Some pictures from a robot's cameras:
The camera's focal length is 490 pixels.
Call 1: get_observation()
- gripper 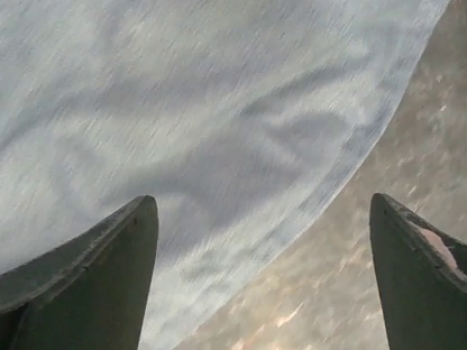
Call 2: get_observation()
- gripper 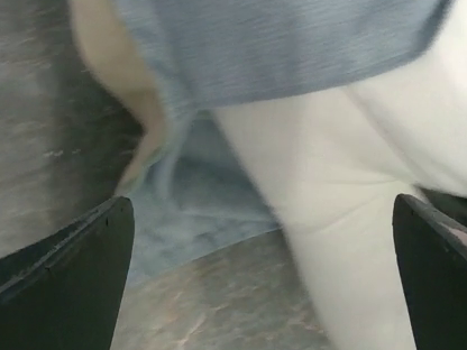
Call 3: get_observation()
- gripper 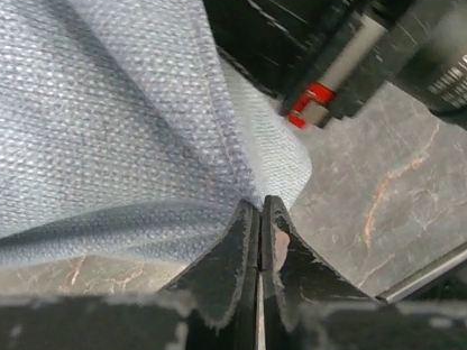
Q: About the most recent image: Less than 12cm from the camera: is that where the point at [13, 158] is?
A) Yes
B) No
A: B
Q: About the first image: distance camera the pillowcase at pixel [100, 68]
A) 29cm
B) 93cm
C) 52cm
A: A
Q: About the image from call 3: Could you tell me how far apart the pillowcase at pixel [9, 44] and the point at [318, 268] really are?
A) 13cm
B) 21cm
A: A
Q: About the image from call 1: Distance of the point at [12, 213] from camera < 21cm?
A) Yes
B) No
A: B
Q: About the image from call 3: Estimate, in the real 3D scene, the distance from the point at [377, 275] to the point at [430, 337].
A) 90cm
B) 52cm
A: B
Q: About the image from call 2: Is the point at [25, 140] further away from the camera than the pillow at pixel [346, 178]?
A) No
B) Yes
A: B
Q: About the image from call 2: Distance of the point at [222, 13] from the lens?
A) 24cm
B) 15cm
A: A
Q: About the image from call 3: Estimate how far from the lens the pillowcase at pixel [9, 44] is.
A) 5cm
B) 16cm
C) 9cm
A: B
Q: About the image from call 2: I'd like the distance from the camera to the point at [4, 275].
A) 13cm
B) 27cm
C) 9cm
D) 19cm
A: C
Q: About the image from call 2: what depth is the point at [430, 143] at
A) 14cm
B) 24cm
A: B
